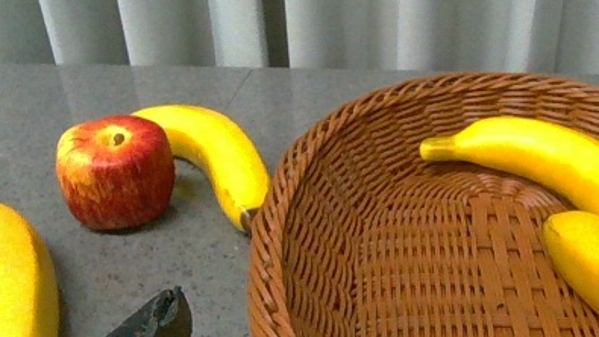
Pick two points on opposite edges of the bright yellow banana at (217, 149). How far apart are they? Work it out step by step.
True size ≈ 3.8 cm
Edges: (199, 167), (240, 129)
Size in the image = √((240 − 199)² + (167 − 129)²) = 56 px
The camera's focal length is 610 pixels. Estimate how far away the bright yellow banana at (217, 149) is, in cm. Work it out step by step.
Distance = focal length × true size / size in the image = 610 × 3.8 / 56 = 41.4 cm
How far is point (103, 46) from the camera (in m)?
0.663
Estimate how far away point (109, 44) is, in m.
0.665
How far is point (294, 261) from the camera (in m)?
0.284
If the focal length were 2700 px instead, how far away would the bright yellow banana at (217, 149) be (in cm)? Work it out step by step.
Distance = focal length × true size / size in the image = 2700 × 3.8 / 56 = 183.2 cm
